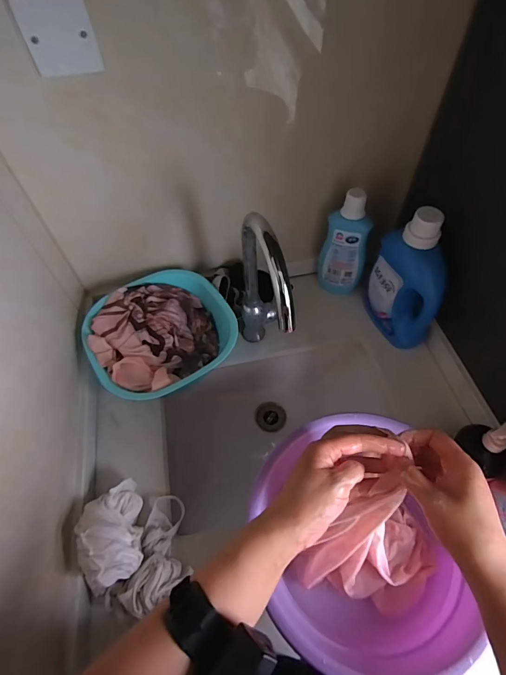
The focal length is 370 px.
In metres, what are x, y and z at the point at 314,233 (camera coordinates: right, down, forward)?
(0.142, -0.238, 0.852)

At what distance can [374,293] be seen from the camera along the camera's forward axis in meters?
0.784

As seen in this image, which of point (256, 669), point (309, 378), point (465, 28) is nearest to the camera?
point (256, 669)

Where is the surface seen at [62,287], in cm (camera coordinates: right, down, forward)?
(-36.7, -9.7, 71.7)

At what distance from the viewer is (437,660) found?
44.4 centimetres

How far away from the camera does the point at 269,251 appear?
0.471 m

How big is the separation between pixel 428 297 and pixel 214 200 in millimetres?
449

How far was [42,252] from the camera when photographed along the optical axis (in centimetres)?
66.2

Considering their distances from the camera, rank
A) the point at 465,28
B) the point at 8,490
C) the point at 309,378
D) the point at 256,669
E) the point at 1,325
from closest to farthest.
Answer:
1. the point at 256,669
2. the point at 8,490
3. the point at 1,325
4. the point at 465,28
5. the point at 309,378

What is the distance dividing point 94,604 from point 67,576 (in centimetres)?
6.9

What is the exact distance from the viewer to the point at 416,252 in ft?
2.113

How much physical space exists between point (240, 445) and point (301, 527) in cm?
52.4

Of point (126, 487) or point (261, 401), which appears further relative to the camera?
point (261, 401)

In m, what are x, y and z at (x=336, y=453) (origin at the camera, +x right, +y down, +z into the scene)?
(0.082, 0.114, 0.367)

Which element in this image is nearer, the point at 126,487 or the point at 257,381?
the point at 126,487

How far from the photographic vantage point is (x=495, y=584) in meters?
0.299

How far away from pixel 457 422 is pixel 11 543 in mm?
718

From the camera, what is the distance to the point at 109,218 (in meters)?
0.721

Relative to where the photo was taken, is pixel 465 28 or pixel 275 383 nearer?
pixel 465 28

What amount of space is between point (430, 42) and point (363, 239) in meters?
0.317

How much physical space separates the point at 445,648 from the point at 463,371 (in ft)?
1.377

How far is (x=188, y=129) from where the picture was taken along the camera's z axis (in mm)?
619

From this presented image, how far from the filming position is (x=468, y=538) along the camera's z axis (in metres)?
0.311
